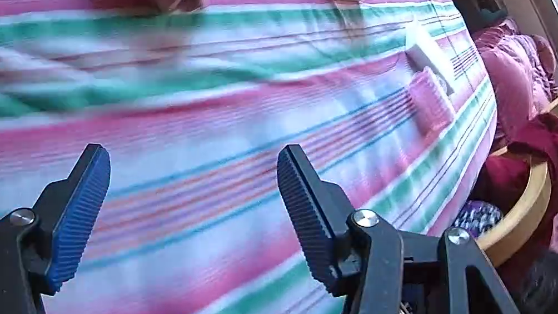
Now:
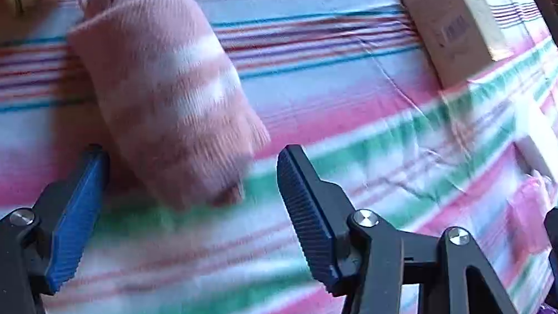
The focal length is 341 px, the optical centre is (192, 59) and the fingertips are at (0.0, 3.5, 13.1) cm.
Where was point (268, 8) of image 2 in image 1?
out of view
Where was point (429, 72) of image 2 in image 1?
out of view
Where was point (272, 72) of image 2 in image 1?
out of view
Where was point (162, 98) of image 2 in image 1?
out of view
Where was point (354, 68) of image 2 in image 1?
out of view
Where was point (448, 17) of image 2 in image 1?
out of view
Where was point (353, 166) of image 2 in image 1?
[270, 22]
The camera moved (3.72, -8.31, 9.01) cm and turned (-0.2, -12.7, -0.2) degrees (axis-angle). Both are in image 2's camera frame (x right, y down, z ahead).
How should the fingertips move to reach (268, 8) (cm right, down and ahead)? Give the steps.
Match in image 1: out of view, so can't triangulate
Depth by eye ≈ 18.2 cm
Right of the camera ≈ 4.2 cm
Down from the camera ≈ -2.8 cm
Offset = (right, down, depth) - fingertips = (4.2, -2.8, 18.2) - (0.0, 3.5, 13.1) = (4.2, -6.3, 5.1) cm
Between the fingers? no
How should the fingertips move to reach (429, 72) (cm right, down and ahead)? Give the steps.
Match in image 1: out of view, so can't triangulate
Depth by eye ≈ 20.0 cm
Right of the camera ≈ 16.9 cm
Down from the camera ≈ 0.9 cm
Offset = (right, down, depth) - fingertips = (16.9, 0.9, 20.0) - (0.0, 3.5, 13.1) = (16.9, -2.6, 6.9) cm
Between the fingers? no
